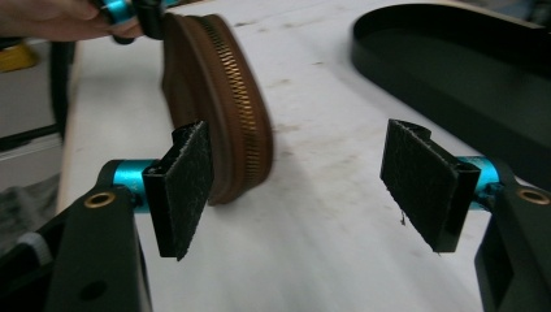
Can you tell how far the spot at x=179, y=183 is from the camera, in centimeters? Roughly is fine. 8 cm
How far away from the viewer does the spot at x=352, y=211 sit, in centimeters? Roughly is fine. 18 cm
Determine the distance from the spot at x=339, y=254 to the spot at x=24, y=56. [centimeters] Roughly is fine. 243 cm
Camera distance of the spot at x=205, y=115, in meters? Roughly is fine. 0.15 m
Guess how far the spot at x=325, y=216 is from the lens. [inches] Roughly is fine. 7 in
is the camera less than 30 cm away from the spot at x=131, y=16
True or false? true
